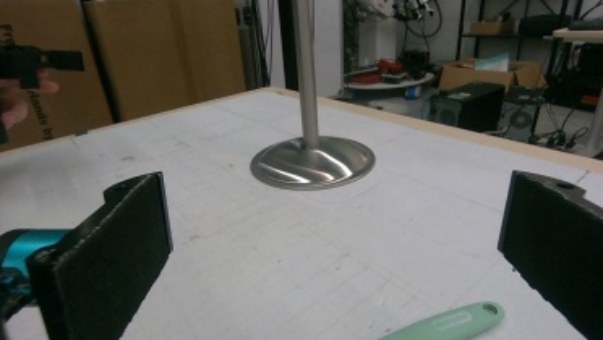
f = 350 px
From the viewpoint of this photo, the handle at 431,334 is 19.6 centimeters away.
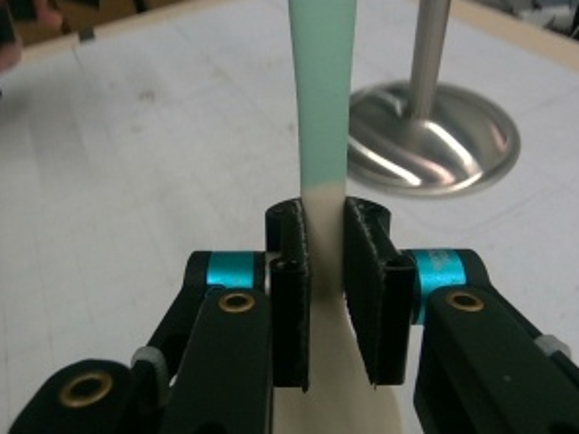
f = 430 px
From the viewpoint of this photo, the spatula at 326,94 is 8.9 centimeters away.
